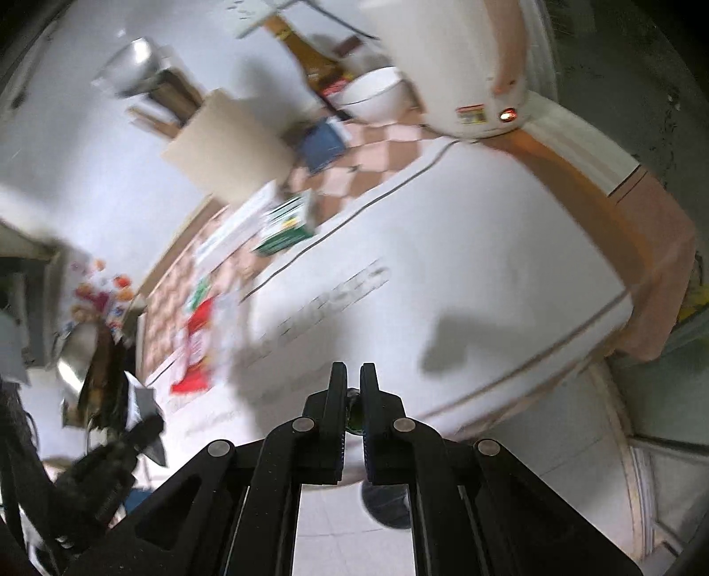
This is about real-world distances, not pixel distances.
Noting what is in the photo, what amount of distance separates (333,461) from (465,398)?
15.2cm

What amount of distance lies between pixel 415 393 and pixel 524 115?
32.0 centimetres

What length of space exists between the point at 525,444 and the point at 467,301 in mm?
764

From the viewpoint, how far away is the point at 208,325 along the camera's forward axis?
40.4 centimetres

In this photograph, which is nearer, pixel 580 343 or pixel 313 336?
pixel 580 343

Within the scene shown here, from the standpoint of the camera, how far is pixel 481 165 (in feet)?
0.796

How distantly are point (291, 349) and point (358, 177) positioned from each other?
0.230 metres

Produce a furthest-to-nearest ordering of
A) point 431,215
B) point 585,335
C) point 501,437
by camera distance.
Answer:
point 501,437 > point 431,215 > point 585,335

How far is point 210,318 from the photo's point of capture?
1.342ft

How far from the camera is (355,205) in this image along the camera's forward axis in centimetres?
31.9

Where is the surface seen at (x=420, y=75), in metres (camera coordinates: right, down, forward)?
(0.064, -0.212, 0.192)

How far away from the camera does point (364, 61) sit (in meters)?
0.328

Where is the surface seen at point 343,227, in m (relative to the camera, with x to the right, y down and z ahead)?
(-0.011, -0.084, 0.317)

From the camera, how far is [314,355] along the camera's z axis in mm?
274

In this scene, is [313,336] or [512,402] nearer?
[512,402]

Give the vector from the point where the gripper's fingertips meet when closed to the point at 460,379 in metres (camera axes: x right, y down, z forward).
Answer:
(0.080, 0.025, 0.063)

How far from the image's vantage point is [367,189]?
0.319 metres

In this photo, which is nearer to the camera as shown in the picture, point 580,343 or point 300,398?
point 580,343

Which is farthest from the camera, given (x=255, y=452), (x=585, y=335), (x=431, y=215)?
(x=431, y=215)

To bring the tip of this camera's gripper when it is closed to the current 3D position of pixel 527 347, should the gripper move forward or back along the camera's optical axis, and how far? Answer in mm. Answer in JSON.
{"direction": "forward", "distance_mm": 42}

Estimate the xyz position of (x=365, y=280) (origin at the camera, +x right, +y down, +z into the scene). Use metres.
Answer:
(0.012, -0.018, 0.272)

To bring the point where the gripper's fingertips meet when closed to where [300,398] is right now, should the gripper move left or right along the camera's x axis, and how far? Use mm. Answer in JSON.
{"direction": "left", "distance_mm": 54}

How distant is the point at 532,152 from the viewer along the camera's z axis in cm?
21.3

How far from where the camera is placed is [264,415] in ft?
0.922

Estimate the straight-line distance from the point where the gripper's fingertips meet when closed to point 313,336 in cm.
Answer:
15.8

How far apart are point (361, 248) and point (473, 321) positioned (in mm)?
141

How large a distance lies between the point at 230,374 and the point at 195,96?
0.421m
